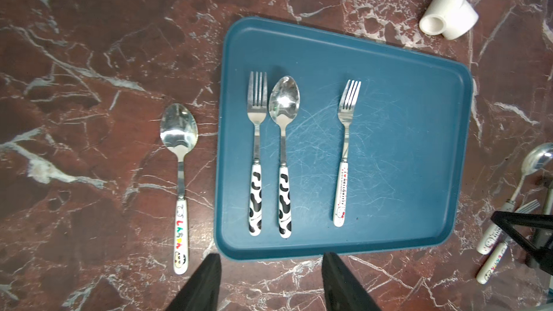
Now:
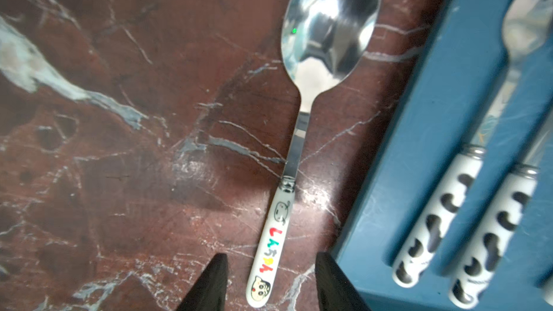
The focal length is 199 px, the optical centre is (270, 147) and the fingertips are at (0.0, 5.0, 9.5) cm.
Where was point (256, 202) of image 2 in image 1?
[169, 211]
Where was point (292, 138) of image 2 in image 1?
[178, 175]
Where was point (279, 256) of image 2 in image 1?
[186, 237]
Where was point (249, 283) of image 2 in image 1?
[173, 260]
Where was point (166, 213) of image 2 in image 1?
[120, 230]
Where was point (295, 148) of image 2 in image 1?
[180, 179]
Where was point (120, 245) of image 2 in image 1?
[94, 258]
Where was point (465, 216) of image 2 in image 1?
[273, 191]
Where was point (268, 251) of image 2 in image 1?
[178, 234]
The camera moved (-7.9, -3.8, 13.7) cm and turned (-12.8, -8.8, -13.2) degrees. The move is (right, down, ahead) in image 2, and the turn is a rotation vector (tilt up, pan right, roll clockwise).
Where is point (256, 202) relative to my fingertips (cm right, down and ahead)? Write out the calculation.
In image 1: (169, 211)
Lens distortion: small
Without the rotation = (169, 211) rotated by (12.8, 8.8, 13.2) degrees = (202, 144)
Parallax in y = 144 - 202 = -58 px
Pixels from centre = 144 - 147 = -3 px
Depth = (focal length · move down - pixels from centre · move ahead) / parallax = (199 · (-3.8) - (-3) · 13.7) / (-58) = (-756.2 - (-41.1)) / (-58) = -715.1 / (-58) = 12.3 cm
Right of the camera ≈ -0.9 cm
Down from the camera ≈ 3.2 cm
From the fingertips = (right, down, depth) - fingertips = (-0.9, 3.2, 12.3) - (0.0, 5.0, 9.5) = (-0.9, -1.8, 2.8) cm
Between the fingers? no
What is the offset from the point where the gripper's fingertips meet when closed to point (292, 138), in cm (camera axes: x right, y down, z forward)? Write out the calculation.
In image 1: (178, 175)
Lens distortion: small
Without the rotation = (178, 175) rotated by (12.8, 8.8, 13.2) degrees = (214, 113)
Parallax in x = 214 - 292 = -78 px
Pixels from centre = 214 - 270 = -56 px
Depth = (focal length · move right - pixels from centre · move ahead) / parallax = (199 · (-7.9) - (-56) · 13.7) / (-78) = (-1572.1 - (-767.2)) / (-78) = -804.9 / (-78) = 10.3 cm
Right of the camera = (x - centre x) · depth / focal length = (292 - 270) · 10.3 / 199 = 1.1 cm
Down from the camera = (y - centre y) · depth / focal length = (138 - 147) · 10.3 / 199 = -0.5 cm
From the fingertips = (right, down, depth) - fingertips = (1.1, -0.5, 10.3) - (0.0, 5.0, 9.5) = (1.1, -5.5, 0.8) cm
Between the fingers? no
